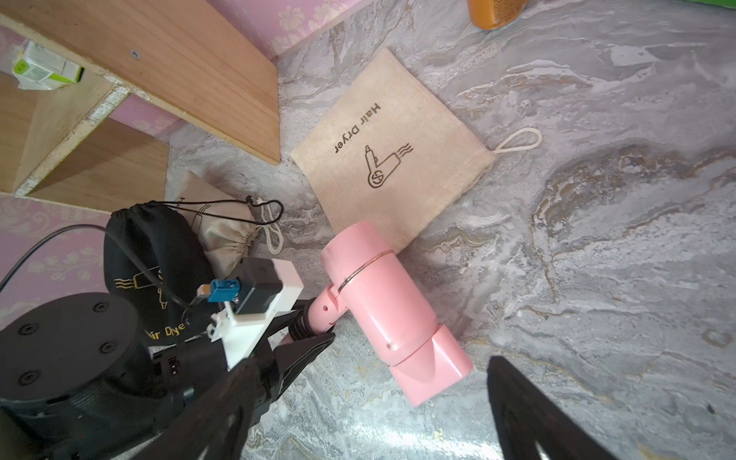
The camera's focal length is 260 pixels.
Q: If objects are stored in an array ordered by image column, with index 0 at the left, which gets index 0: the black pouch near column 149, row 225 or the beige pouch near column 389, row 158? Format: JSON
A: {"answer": "the black pouch"}
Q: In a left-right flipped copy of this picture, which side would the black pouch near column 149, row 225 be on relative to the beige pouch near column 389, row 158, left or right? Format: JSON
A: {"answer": "right"}
